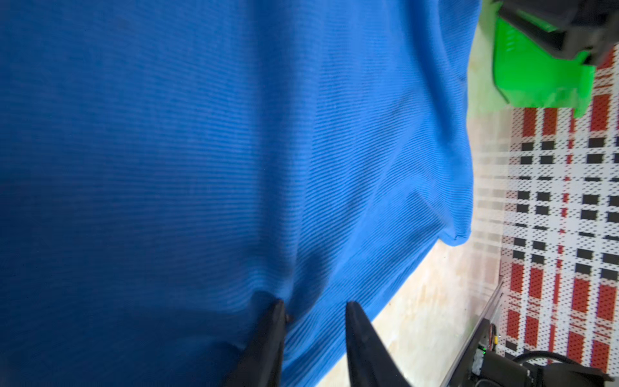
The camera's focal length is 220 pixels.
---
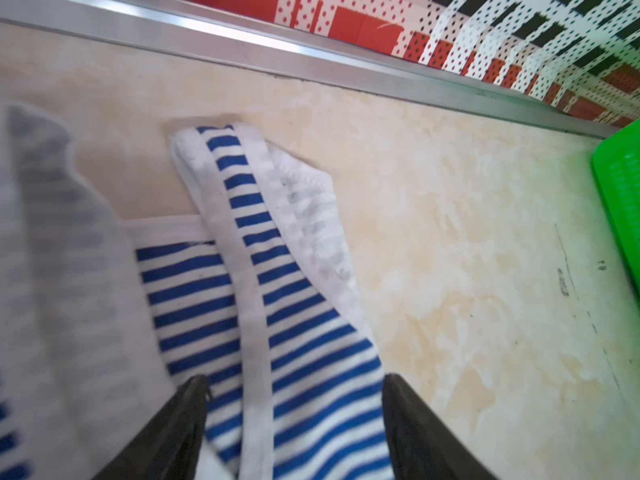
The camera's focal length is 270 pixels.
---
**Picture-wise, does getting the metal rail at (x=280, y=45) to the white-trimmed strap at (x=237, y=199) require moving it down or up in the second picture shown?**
Down.

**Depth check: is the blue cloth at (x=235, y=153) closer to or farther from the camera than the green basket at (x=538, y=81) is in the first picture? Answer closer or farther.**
Closer.

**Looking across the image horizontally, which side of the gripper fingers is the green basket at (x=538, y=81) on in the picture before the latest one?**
Right.

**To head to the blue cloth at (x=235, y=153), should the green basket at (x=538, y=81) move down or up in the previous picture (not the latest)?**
Down.

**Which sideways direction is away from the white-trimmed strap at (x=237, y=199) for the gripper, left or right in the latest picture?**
Right.

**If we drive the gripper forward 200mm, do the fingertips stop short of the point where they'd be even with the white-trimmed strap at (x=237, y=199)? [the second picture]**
Nope.

